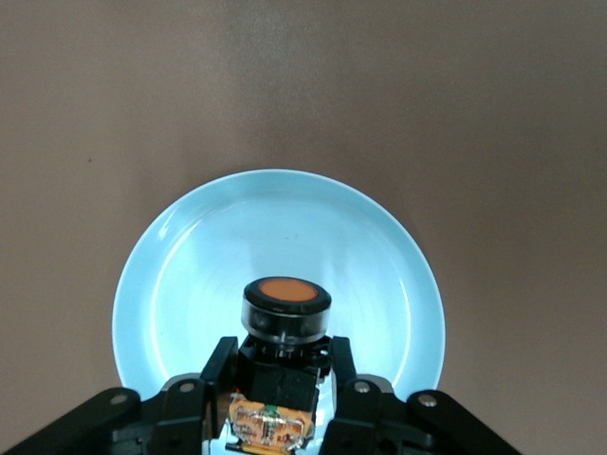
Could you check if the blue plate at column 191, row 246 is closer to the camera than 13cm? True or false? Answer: false
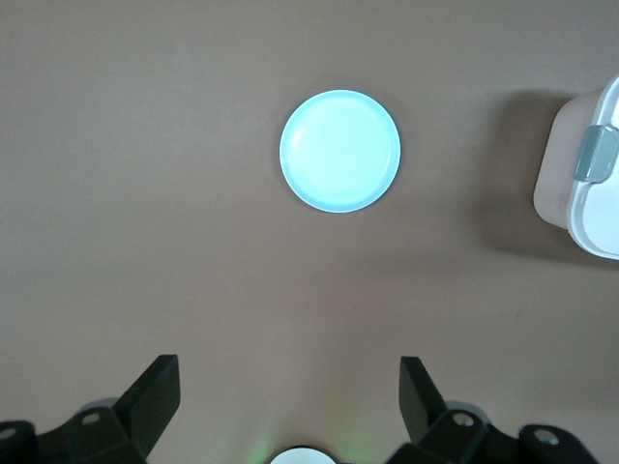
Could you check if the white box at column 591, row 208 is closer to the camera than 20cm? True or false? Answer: false
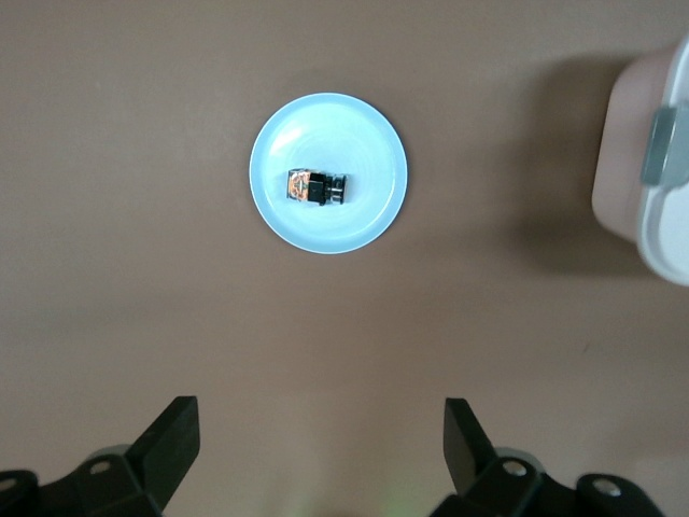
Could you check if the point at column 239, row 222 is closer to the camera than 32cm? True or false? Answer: false
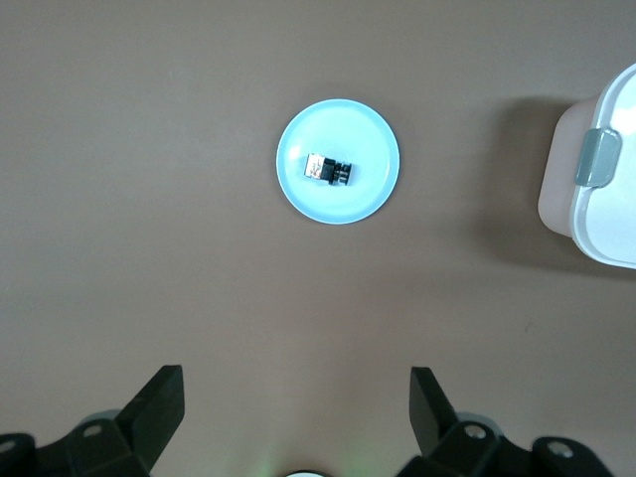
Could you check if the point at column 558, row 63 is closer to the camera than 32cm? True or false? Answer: false
